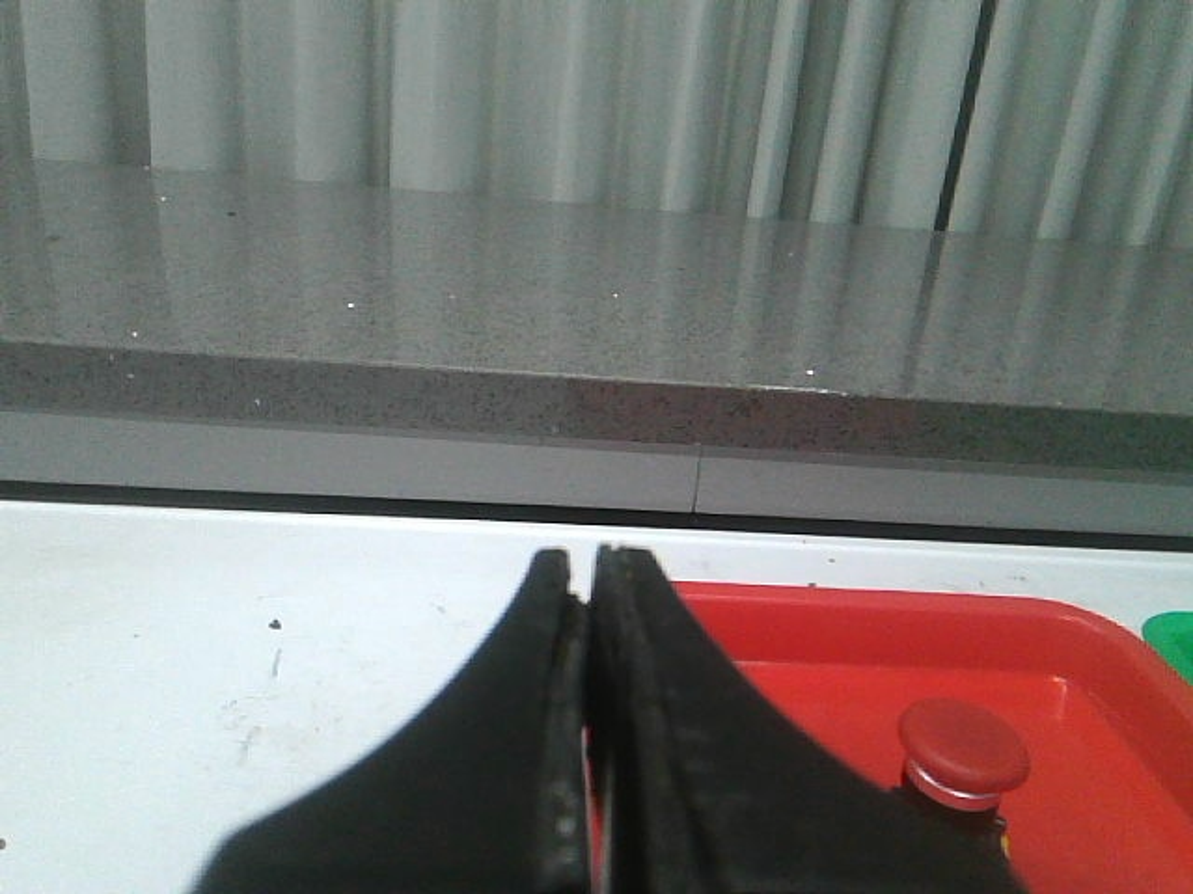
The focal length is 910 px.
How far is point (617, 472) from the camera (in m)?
0.55
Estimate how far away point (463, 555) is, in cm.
50.9
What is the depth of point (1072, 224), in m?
1.05
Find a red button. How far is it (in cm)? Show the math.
Location: (966, 755)
Endpoints: (908, 755), (1028, 755)
Size in the image = 1028 − 908 = 120 px
Actual size ≈ 3.6 cm
Depth = focal length × actual size / size in the image = 910 × 3.6 / 120 = 27.3 cm
